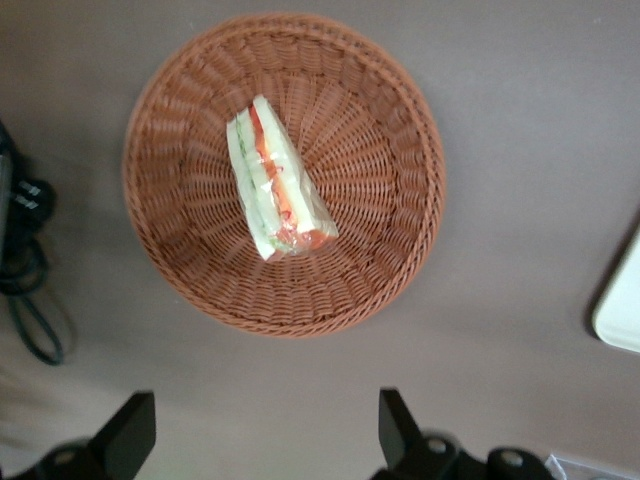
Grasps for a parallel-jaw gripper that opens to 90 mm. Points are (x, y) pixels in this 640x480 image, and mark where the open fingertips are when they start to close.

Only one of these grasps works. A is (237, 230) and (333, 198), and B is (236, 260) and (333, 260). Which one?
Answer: A

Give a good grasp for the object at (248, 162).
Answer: [[231, 230], [323, 174]]

